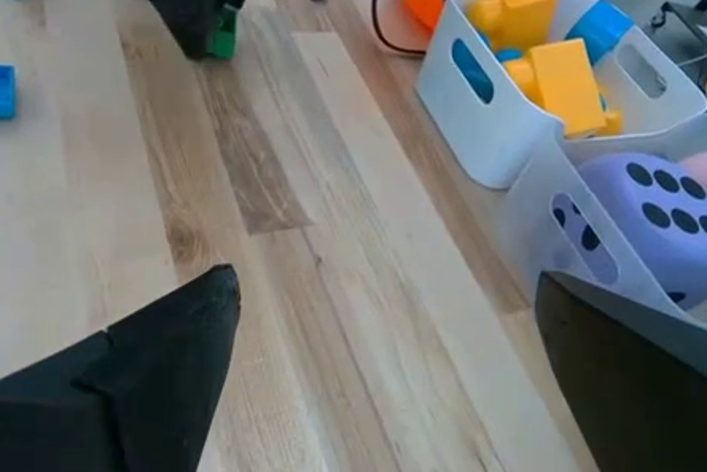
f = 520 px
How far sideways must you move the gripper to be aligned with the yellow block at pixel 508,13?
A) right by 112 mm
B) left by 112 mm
A) right by 112 mm
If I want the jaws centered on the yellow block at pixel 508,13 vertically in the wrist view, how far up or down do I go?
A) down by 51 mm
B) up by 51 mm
B) up by 51 mm
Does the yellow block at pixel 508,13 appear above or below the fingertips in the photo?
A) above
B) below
A) above
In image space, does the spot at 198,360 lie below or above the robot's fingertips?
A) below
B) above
A) below
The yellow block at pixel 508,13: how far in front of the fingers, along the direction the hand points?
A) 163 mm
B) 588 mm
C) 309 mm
C) 309 mm
